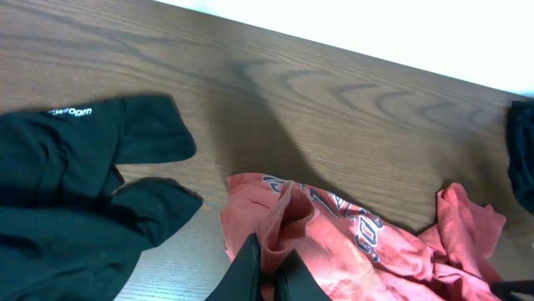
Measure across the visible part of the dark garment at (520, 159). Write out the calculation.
Real size ≈ 23.3 cm
Edges: (520, 102), (520, 203)
Size in the image = 203 - 102 = 101 px
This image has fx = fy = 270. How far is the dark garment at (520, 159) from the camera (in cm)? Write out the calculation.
Depth = focal length × real size / size in the image = 270 × 23.3 / 101 = 62.3 cm
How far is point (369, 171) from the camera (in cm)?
51.2
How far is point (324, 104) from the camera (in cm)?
52.1
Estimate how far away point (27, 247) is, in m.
0.318
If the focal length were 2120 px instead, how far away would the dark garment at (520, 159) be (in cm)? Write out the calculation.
Depth = focal length × real size / size in the image = 2120 × 23.3 / 101 = 489.1 cm
